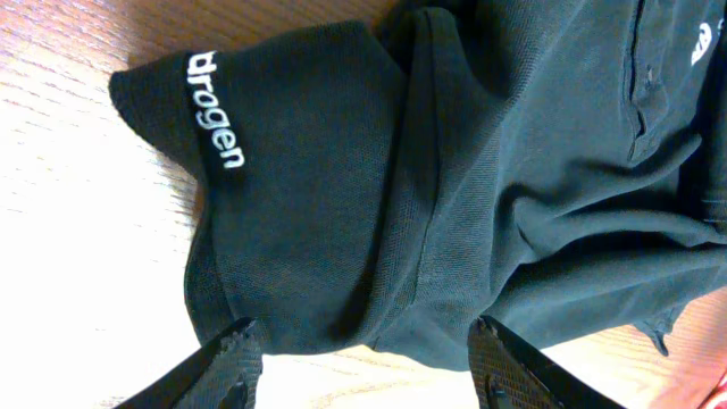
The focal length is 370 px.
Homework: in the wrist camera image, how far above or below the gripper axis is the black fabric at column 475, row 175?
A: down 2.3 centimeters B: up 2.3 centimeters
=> B: up 2.3 centimeters
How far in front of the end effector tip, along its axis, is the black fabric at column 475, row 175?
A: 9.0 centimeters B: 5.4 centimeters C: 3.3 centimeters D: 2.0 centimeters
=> B: 5.4 centimeters
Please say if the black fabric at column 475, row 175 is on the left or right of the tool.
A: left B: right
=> B: right
